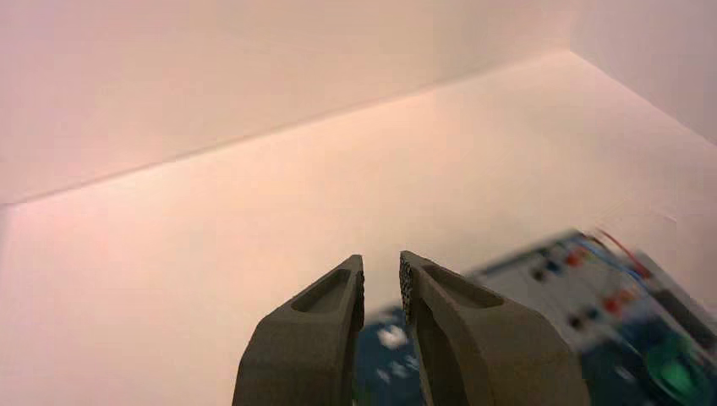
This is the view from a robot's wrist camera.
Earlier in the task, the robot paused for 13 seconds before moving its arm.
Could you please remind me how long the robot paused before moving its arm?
The robot paused for 13 seconds.
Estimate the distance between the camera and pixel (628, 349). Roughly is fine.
roughly 34 centimeters
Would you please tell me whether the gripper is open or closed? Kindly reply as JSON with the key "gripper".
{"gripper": "open"}
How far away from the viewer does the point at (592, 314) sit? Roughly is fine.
roughly 36 centimeters
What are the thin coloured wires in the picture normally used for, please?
Carrying electricity or signals
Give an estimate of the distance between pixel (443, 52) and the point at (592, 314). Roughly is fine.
roughly 53 centimeters
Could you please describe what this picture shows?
A dark two-fingered gripper is seen above a pale surface, with a blurry board carrying coloured parts and wires at the lower right.
